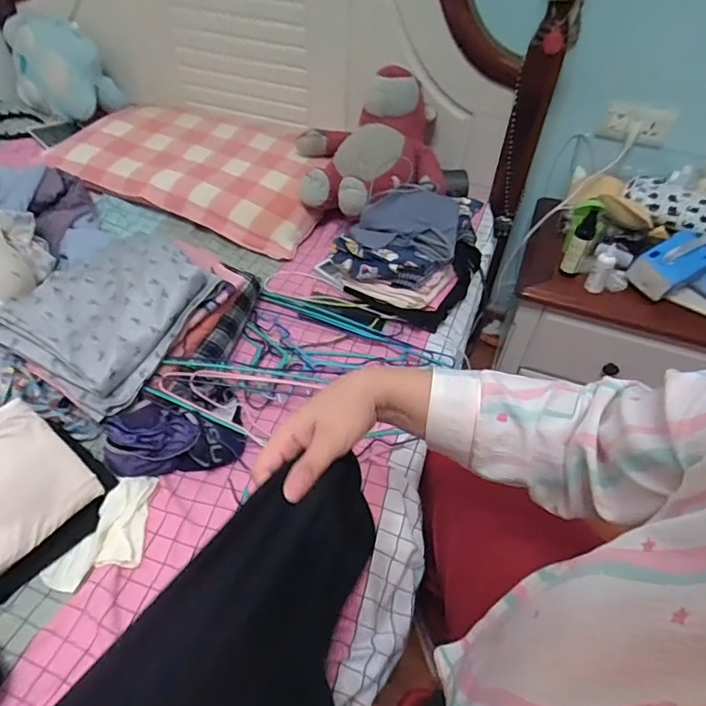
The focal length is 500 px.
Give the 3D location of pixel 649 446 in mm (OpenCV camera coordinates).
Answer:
(195, 61, 331)

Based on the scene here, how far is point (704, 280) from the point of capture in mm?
1002

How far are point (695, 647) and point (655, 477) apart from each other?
5.32 inches

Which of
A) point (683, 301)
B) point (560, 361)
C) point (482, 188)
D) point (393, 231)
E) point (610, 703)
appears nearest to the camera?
point (610, 703)

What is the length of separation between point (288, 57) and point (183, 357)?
2.752ft

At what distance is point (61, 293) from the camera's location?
2.578ft

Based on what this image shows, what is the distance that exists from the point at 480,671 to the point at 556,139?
1161mm

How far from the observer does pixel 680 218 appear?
105.4 cm

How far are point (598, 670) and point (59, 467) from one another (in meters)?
0.644

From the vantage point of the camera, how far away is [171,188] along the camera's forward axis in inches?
45.25

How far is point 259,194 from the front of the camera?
44.00 inches

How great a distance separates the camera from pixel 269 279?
1.033 meters

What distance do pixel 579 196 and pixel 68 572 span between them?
121.1 cm

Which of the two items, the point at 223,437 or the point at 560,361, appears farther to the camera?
the point at 560,361

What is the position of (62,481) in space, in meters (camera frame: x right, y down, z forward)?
(-0.375, 0.166, 0.649)

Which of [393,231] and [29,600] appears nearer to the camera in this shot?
[29,600]

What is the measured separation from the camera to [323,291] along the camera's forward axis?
1003 mm

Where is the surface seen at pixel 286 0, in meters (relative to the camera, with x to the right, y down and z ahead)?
(-0.146, -0.776, 1.106)

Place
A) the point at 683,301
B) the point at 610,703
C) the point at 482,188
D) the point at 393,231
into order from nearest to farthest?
the point at 610,703 < the point at 393,231 < the point at 683,301 < the point at 482,188

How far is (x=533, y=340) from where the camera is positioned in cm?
112.1

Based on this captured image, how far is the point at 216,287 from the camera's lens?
80.9 centimetres

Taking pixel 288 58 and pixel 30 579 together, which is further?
pixel 288 58

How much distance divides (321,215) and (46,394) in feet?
2.064
